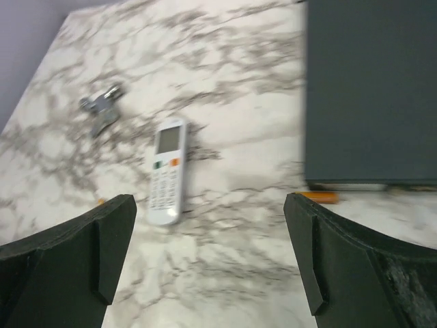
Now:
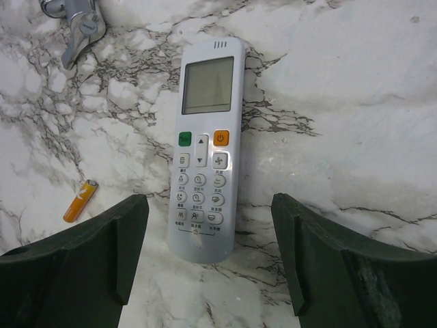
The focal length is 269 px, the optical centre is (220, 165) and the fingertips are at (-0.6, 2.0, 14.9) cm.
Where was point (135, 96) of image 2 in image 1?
[132, 150]
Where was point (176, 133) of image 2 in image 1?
[153, 164]
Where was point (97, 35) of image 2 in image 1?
[112, 120]
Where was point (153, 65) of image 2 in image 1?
[143, 133]
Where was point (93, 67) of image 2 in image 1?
[109, 137]
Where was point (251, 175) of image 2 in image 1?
[191, 181]
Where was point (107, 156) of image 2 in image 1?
[113, 184]
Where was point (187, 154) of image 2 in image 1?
[158, 172]
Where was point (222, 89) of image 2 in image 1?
[176, 140]
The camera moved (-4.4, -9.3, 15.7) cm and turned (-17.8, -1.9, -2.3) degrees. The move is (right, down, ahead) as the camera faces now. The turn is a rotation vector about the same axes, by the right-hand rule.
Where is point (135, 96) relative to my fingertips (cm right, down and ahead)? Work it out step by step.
In image 1: (132, 150)
Lens distortion: small
With the camera's turn undone = (132, 150) rotated by (17.8, 1.9, 2.3) degrees = (138, 59)
Disparity in y = 59 - 96 = -37 px
Pixels from centre = 59 - 165 = -106 px
Depth = (focal length · move down - pixels from centre · move ahead) / disparity = (269 · (-9.3) - (-106) · 15.7) / (-37) = (-2501.7 - (-1664.2)) / (-37) = -837.5 / (-37) = 22.6 cm
Right of the camera = (x - centre x) · depth / focal length = (135 - 220) · 22.6 / 269 = -7.1 cm
Down from the camera = (y - centre y) · depth / focal length = (96 - 165) · 22.6 / 269 = -5.8 cm
From the fingertips = (right, down, depth) - fingertips = (-7.1, -5.8, 22.6) - (-0.6, 2.0, 14.9) = (-6.5, -7.8, 7.7) cm
Would the fingertips close on that exact spot? no
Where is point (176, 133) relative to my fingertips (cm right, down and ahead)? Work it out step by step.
In image 1: (153, 164)
Lens distortion: small
With the camera's turn undone = (153, 164) rotated by (17.8, 1.9, 2.3) degrees = (161, 75)
Disparity in y = 75 - 133 = -58 px
Pixels from centre = 75 - 165 = -90 px
Depth = (focal length · move down - pixels from centre · move ahead) / disparity = (269 · (-9.3) - (-90) · 15.7) / (-58) = (-2501.7 - (-1413)) / (-58) = -1088.7 / (-58) = 18.8 cm
Right of the camera = (x - centre x) · depth / focal length = (176 - 220) · 18.8 / 269 = -3.1 cm
Down from the camera = (y - centre y) · depth / focal length = (133 - 165) · 18.8 / 269 = -2.2 cm
From the fingertips = (right, down, depth) - fingertips = (-3.1, -2.2, 18.8) - (-0.6, 2.0, 14.9) = (-2.5, -4.2, 3.9) cm
Would the fingertips close on that exact spot? no
